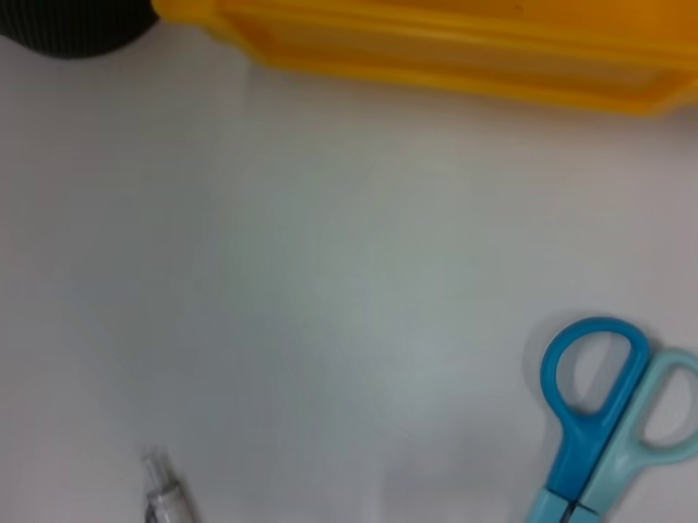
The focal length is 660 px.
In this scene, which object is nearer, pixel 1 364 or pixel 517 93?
pixel 517 93

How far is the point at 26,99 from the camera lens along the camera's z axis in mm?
227

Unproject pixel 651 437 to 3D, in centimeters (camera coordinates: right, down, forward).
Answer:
(8.7, 5.2, 19.7)

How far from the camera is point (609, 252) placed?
0.655ft

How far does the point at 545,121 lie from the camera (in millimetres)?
203

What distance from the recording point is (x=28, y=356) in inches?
8.86

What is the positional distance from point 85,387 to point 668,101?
19.7 cm

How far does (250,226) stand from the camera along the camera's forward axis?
0.706 ft

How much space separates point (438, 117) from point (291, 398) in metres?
0.101

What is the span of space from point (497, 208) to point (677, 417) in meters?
0.081

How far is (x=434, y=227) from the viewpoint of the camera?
0.207 meters

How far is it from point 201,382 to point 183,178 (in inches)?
2.66

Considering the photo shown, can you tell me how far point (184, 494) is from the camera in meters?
0.216

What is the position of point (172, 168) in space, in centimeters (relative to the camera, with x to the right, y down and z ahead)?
(-6.1, -3.1, 21.9)

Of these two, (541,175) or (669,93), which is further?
(541,175)

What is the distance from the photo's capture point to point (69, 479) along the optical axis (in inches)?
8.74

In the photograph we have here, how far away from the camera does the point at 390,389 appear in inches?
8.19

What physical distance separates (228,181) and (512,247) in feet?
0.306

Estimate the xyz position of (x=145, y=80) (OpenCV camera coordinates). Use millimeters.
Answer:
(-70, -61, 221)

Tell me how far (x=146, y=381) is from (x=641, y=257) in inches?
6.33

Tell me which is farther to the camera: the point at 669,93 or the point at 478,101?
the point at 478,101
